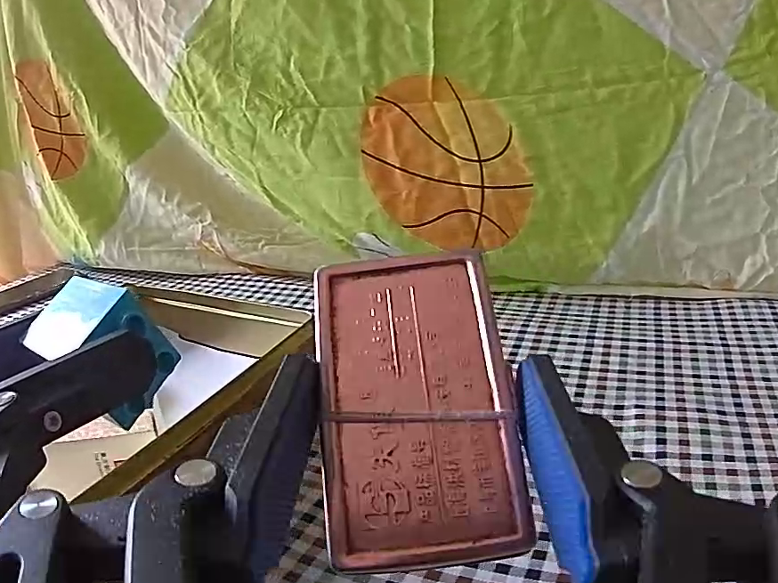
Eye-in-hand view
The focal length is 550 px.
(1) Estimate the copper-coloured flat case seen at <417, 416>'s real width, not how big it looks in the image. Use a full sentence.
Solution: Side to side, the width of the copper-coloured flat case seen at <417, 416> is about 4.2 centimetres.
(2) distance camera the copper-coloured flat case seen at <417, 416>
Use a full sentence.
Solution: The copper-coloured flat case seen at <417, 416> sits 10.9 centimetres from the camera.
